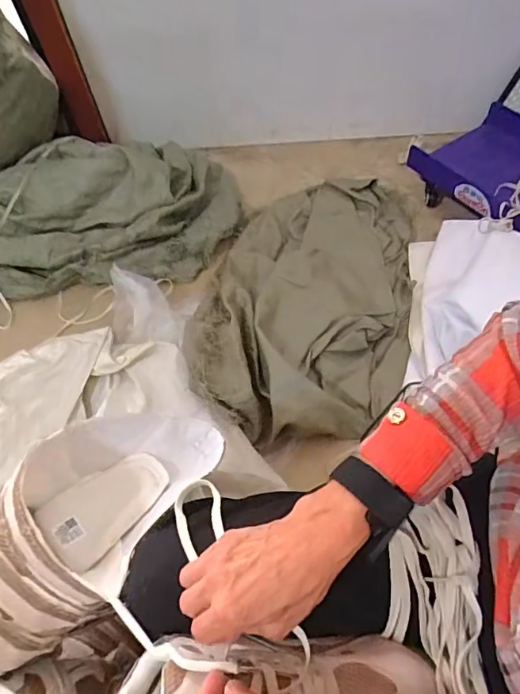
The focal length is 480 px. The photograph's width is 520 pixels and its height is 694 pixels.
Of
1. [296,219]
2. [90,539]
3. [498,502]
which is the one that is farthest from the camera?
[296,219]

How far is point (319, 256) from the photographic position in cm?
102.6

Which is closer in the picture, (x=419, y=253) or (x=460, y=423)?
(x=460, y=423)

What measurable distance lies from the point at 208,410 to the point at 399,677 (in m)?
0.522

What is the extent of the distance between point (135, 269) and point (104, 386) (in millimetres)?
324

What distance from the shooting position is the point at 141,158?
105.5 cm

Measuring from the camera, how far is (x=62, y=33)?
1.118 metres

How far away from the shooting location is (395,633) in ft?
1.258

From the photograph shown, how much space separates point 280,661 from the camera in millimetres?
357

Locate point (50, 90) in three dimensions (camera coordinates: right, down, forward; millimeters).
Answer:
(-494, -604, 1171)

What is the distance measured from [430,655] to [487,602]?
0.069 metres

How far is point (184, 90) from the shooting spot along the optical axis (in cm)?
133.8

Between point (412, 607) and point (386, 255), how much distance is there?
0.809 m

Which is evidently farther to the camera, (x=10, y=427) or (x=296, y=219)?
(x=296, y=219)

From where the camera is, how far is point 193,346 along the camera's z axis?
0.855 metres

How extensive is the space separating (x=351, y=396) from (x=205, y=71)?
0.929 m

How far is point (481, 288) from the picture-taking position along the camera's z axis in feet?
3.078

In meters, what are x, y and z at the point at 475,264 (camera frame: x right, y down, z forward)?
(0.431, -0.164, 0.957)

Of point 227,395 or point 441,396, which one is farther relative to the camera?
point 227,395

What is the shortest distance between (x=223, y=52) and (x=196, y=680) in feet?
4.128

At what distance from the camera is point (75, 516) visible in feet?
1.615

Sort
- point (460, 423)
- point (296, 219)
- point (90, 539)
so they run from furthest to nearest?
point (296, 219), point (90, 539), point (460, 423)

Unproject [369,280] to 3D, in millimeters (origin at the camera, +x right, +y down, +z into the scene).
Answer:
(234, -140, 1022)
